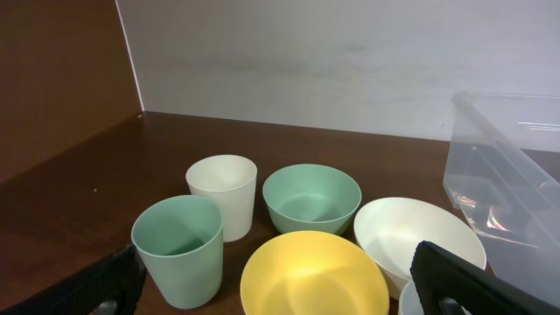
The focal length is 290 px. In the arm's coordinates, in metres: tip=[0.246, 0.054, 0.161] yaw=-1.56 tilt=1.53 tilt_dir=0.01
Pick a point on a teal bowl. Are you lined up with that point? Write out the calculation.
Teal bowl: pixel (311, 192)
Going straight down, the gripper lands: below the image
Error right in the image: about 0.044 m
Error up in the image: about 0.268 m
Image right, in the arm's axes = (cos(yaw), sin(yaw)) = (cos(-1.56), sin(-1.56)) = (0.011, -1.000)
Image up, in the arm's axes = (-sin(yaw), cos(yaw)) = (1.000, 0.011)
Move = error right * image right + error up * image up = 0.044 * (0.011, -1.000) + 0.268 * (1.000, 0.011) = (0.268, -0.041) m
New position = tip + move = (0.246, 0.054) + (0.268, -0.041) = (0.514, 0.013) m
Length of the move = sqrt(0.268^2 + (-0.041)^2) = 0.271 m
Lined up (within 0.02 m)? 0.271 >= 0.02, so no
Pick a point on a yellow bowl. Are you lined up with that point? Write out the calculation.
Yellow bowl: pixel (311, 276)
Going straight down, the gripper lands: below the image
Error right in the image: about 0.032 m
Error up in the image: about 0.128 m
Image right, in the arm's axes = (cos(yaw), sin(yaw)) = (cos(-1.56), sin(-1.56)) = (0.011, -1.000)
Image up, in the arm's axes = (-sin(yaw), cos(yaw)) = (1.000, 0.011)
Move = error right * image right + error up * image up = 0.032 * (0.011, -1.000) + 0.128 * (1.000, 0.011) = (0.128, -0.031) m
New position = tip + move = (0.246, 0.054) + (0.128, -0.031) = (0.374, 0.023) m
Length of the move = sqrt(0.128^2 + (-0.031)^2) = 0.132 m
Lined up (within 0.02 m)? 0.132 >= 0.02, so no
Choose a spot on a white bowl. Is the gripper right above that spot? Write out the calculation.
White bowl: pixel (397, 222)
Going straight down, the gripper lands: below the image
Error right in the image: about 0.141 m
Error up in the image: about 0.195 m
Image right, in the arm's axes = (cos(yaw), sin(yaw)) = (cos(-1.56), sin(-1.56)) = (0.011, -1.000)
Image up, in the arm's axes = (-sin(yaw), cos(yaw)) = (1.000, 0.011)
Move = error right * image right + error up * image up = 0.141 * (0.011, -1.000) + 0.195 * (1.000, 0.011) = (0.197, -0.139) m
New position = tip + move = (0.246, 0.054) + (0.197, -0.139) = (0.443, -0.085) m
Length of the move = sqrt(0.197^2 + (-0.139)^2) = 0.241 m
Lined up (within 0.02 m)? 0.241 >= 0.02, so no
